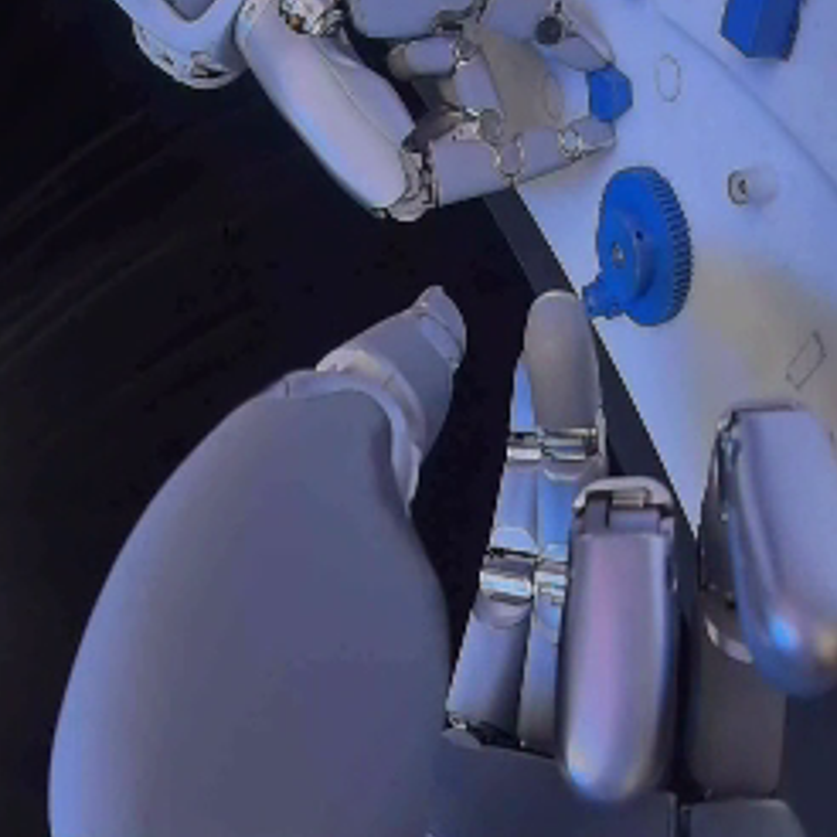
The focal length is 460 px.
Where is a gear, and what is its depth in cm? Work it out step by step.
Pixel: (641, 246)
Opposite edges: (630, 320), (659, 176)
Size in the image = √((659 - 630)² + (320 - 176)²) = 147 px
True size ≈ 5.8 cm
Distance from the camera = focal length · true size / size in the image = 460 · 5.8 / 147 = 18.1 cm
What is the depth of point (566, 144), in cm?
18.5
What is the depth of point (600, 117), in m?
0.18
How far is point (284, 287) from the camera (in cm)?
80.3
